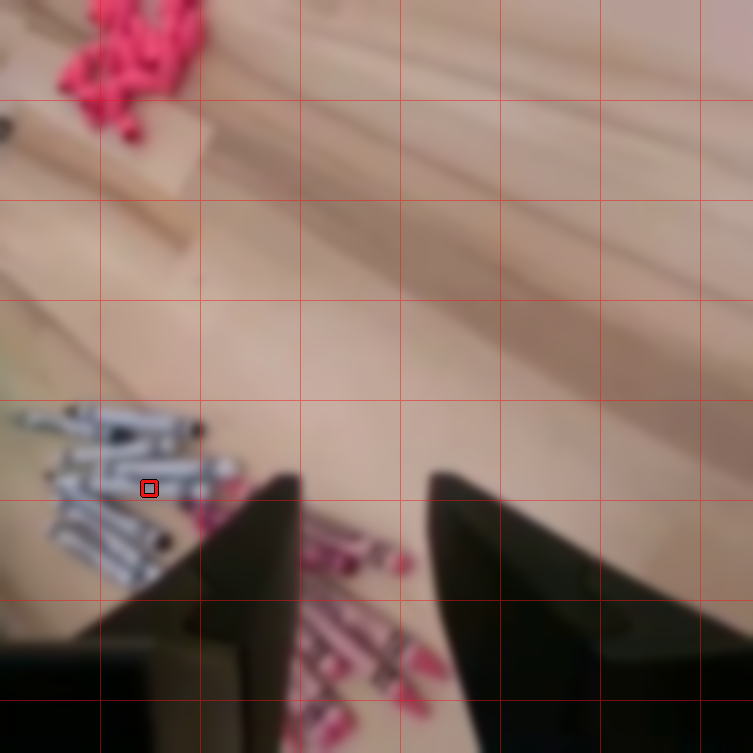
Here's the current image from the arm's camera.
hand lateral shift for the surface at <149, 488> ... 8cm to the left
